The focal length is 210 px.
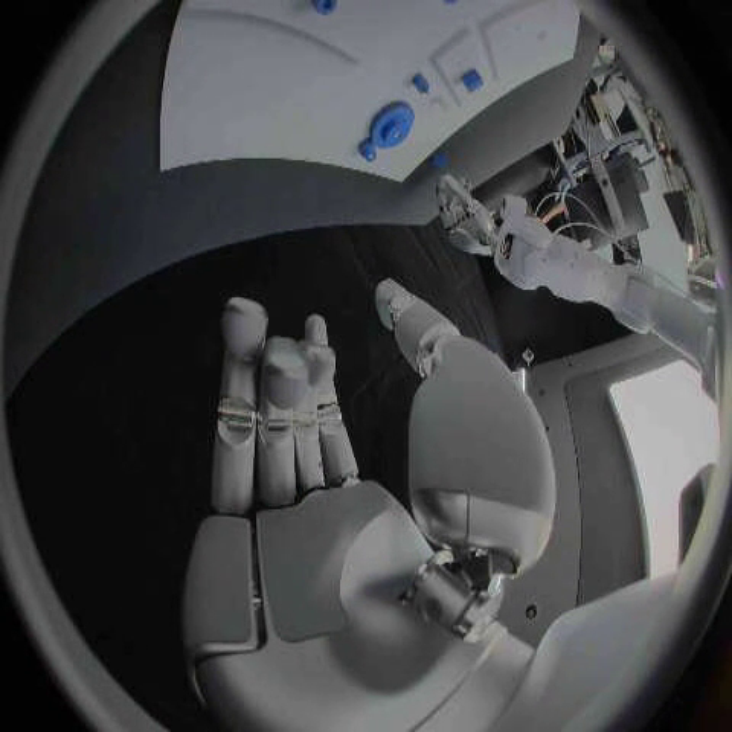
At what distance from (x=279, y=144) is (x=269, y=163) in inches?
1.03

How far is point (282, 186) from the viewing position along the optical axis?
0.708 ft

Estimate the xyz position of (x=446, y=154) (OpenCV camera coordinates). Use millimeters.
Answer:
(178, -350, 319)

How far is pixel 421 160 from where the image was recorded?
11.85 inches

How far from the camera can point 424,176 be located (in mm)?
379

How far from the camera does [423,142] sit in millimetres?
251

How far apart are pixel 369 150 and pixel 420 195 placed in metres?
0.349

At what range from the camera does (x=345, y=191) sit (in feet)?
1.001

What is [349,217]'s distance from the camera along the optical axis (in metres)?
0.403

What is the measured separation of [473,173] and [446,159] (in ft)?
0.716

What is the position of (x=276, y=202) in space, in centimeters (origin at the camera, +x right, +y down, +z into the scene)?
(-11.5, -18.0, 23.5)

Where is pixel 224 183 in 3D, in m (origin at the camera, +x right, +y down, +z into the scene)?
(-0.141, -0.152, 0.154)

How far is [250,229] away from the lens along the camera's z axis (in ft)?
0.820

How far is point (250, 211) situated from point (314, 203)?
0.370 ft

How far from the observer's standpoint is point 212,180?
14.0 cm

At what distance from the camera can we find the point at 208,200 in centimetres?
15.6

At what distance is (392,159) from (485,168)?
0.429 m
